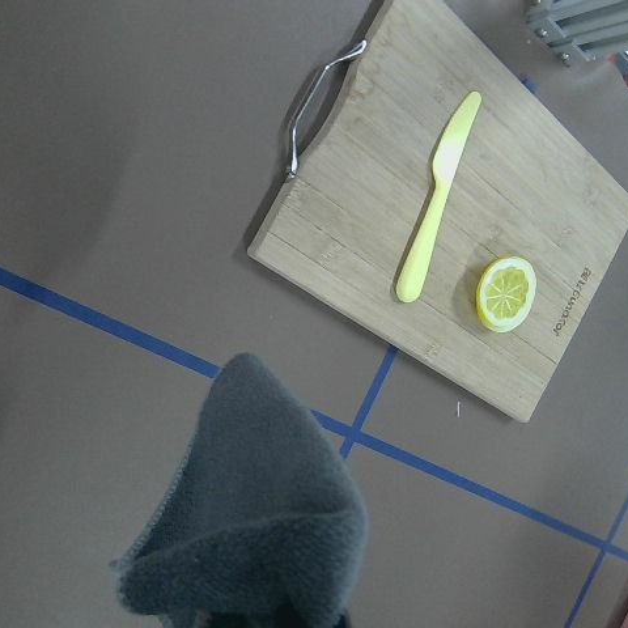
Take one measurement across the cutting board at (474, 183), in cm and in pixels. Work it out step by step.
Real span ~ 24.0 cm
Opposite edges: (381, 337), (530, 92)
Apparent span = sqrt((530 - 381)**2 + (337 - 92)**2) = 287 px
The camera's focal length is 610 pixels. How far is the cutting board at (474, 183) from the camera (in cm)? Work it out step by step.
Depth = focal length * real span / apparent span = 610 * 24.0 / 287 = 51.0 cm
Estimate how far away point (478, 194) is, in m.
0.50
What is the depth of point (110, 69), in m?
0.38
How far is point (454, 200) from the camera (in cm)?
49.2
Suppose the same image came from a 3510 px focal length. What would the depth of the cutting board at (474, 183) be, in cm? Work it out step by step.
Depth = focal length * real span / apparent span = 3510 * 24.0 / 287 = 293.5 cm
